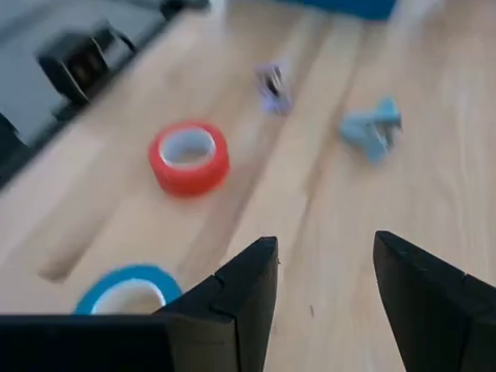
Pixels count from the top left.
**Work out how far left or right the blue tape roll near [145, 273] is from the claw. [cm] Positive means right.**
-10.3

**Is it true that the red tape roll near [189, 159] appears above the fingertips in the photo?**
yes

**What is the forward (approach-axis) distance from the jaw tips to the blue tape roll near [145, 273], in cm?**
7.9

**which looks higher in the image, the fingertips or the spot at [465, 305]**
the fingertips

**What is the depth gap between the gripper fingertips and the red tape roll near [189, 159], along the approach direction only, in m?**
0.177

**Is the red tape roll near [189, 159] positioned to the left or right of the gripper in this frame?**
left

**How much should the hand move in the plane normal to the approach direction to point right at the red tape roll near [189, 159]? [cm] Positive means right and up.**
-9.9, -2.1

